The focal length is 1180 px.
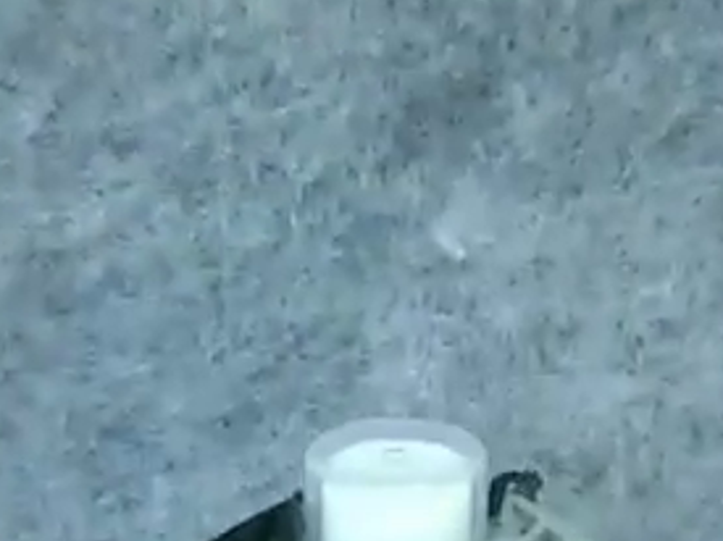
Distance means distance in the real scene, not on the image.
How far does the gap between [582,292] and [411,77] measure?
0.110 ft

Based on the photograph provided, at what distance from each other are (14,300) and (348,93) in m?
0.05

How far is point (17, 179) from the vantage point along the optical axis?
14.9 centimetres

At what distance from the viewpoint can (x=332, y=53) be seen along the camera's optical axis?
0.14 m

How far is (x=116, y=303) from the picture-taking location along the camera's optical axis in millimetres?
150

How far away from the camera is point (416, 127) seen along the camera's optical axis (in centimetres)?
14.5

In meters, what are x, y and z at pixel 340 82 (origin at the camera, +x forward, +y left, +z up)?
(0.144, 0.003, 0.022)

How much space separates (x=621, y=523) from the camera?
0.15 metres

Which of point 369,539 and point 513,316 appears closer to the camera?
point 369,539

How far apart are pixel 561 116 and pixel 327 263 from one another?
33mm

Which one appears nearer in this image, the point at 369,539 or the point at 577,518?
the point at 369,539

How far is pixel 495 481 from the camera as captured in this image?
0.490 ft

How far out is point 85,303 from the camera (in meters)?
0.15

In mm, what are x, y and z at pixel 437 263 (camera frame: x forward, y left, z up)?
(147, -9, 1)

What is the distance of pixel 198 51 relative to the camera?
0.14 m

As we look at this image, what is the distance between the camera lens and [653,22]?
0.463 feet

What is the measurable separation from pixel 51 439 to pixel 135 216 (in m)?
0.03

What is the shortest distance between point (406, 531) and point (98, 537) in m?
0.05

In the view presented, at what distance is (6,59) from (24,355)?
0.04 metres

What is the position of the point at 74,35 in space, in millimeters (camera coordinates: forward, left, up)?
(145, 35, 28)
